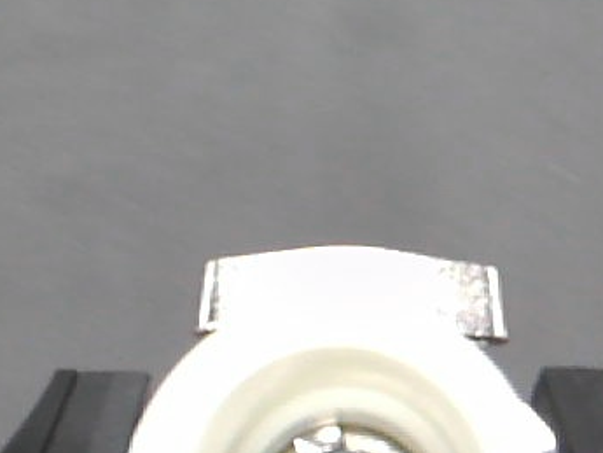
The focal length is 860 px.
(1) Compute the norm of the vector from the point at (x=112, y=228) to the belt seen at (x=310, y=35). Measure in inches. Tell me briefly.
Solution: Just about 8.5 inches.
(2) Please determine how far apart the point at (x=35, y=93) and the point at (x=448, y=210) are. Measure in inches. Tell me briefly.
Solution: Around 11.8 inches.
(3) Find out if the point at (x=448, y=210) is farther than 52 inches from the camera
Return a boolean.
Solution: false
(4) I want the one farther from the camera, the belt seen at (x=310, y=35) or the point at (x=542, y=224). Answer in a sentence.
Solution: It would be the belt seen at (x=310, y=35).
